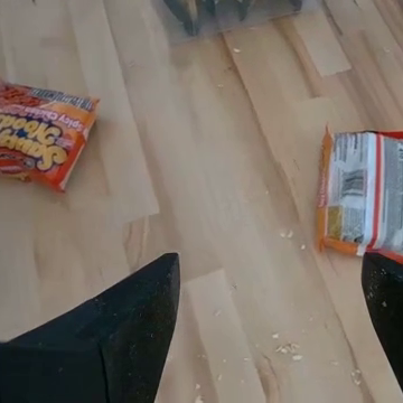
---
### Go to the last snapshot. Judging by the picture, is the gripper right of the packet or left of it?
left

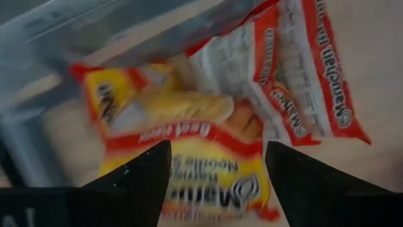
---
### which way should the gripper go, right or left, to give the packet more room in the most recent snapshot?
left

